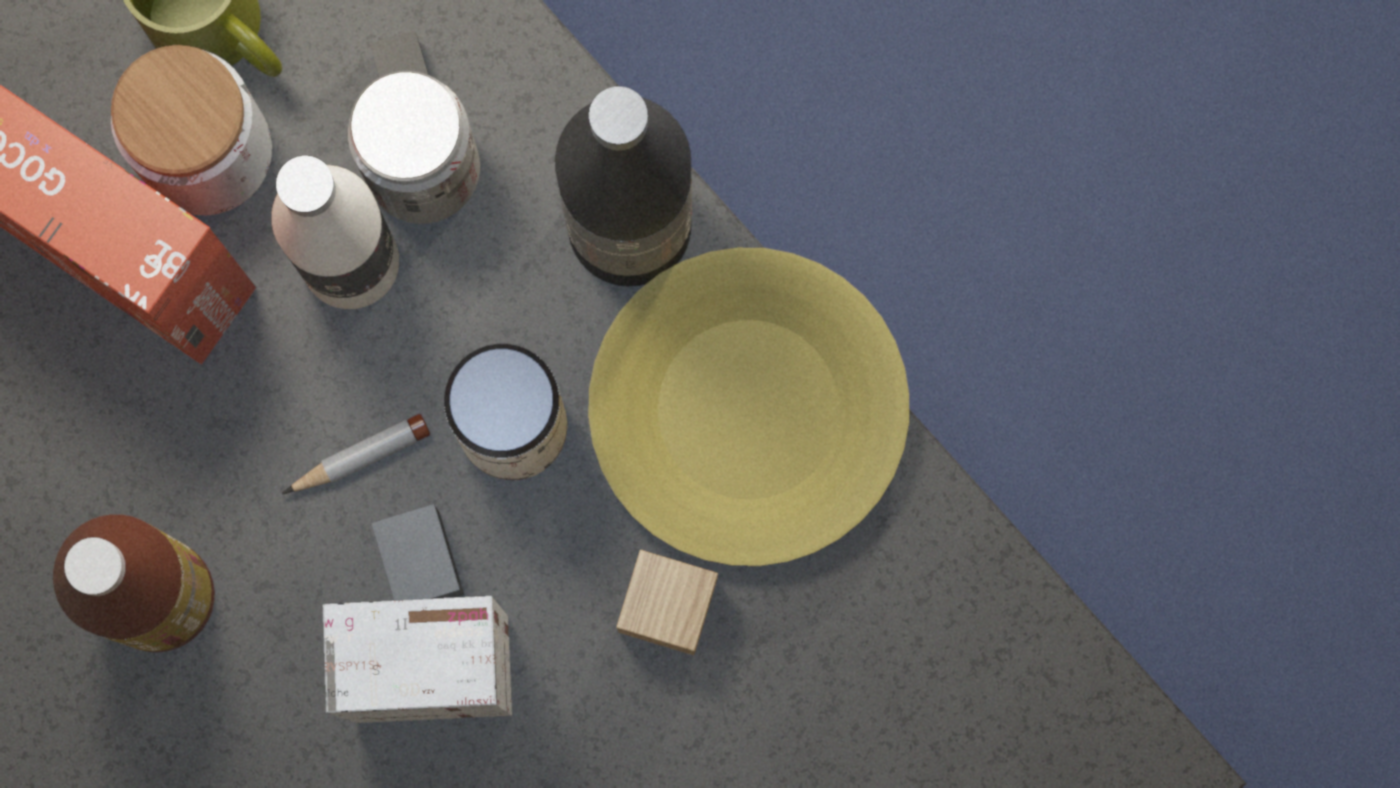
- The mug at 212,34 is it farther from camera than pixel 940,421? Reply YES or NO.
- NO
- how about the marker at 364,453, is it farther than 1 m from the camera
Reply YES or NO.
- YES
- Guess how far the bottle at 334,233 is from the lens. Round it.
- 1.8 m
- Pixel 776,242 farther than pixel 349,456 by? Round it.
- 0.8 m
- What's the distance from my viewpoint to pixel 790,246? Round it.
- 2.7 m
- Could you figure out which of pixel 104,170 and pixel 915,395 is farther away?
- pixel 915,395
